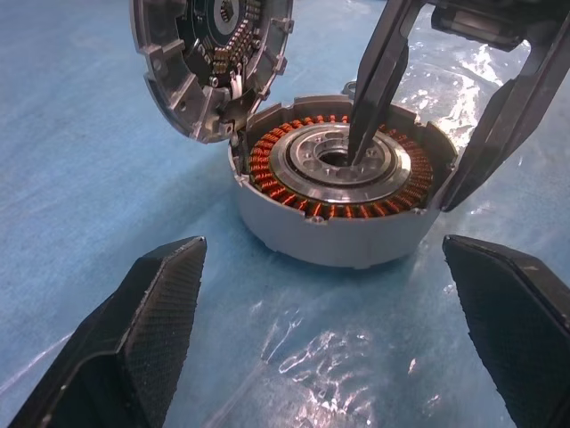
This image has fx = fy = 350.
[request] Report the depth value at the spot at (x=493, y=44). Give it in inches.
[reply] 5.2 inches.
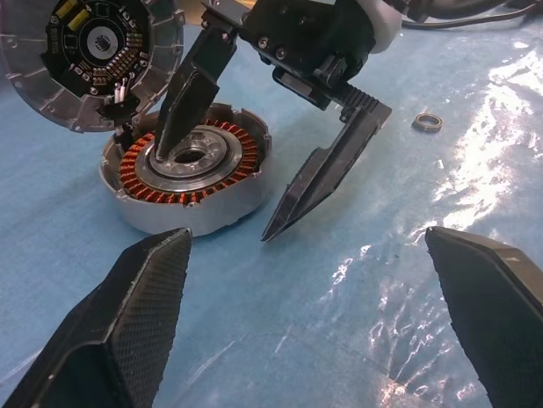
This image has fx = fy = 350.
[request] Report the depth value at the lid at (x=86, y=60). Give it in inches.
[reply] 6.9 inches.
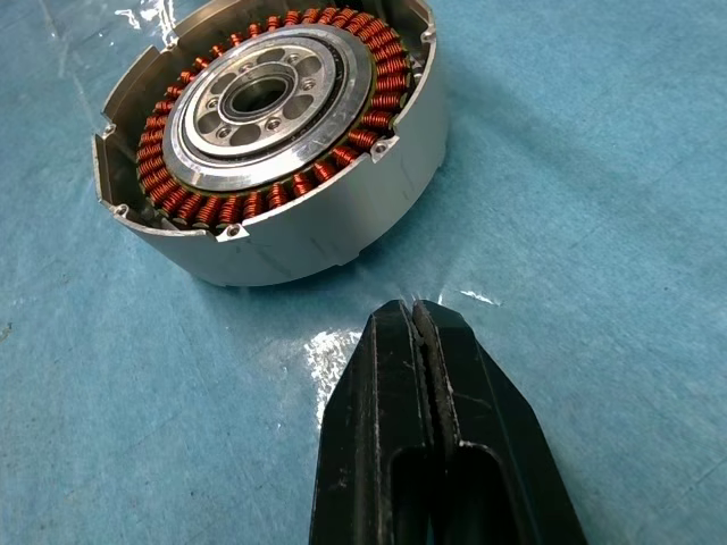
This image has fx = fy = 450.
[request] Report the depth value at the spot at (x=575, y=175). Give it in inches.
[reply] 4.3 inches.
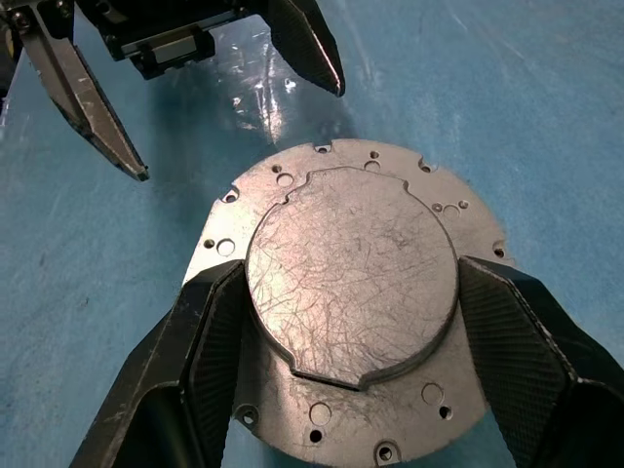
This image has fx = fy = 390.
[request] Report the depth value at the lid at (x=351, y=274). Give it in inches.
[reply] 3.7 inches.
